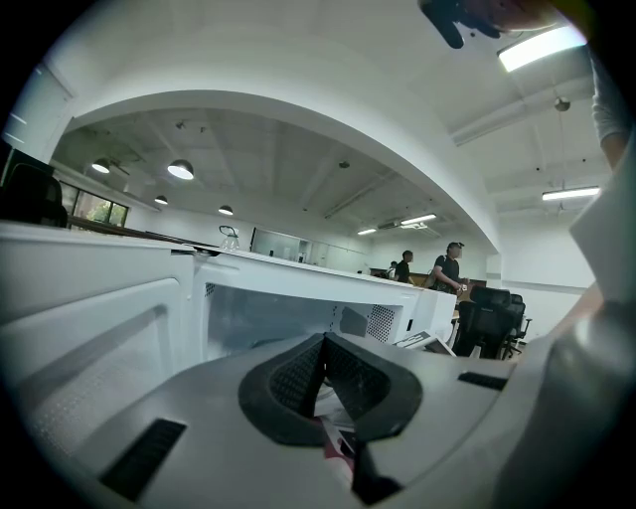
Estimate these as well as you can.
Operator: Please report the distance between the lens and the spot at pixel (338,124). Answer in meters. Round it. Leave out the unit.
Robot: 1.0
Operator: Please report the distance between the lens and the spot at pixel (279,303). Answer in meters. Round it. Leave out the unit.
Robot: 0.4
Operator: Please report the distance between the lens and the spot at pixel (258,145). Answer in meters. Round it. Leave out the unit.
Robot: 2.8
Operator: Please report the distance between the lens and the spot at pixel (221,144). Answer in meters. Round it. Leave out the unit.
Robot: 2.8
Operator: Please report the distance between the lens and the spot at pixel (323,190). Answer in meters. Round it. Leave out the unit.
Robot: 4.3
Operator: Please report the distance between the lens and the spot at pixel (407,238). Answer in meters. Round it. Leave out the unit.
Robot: 5.0
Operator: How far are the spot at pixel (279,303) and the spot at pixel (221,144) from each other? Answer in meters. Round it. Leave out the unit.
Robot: 4.4
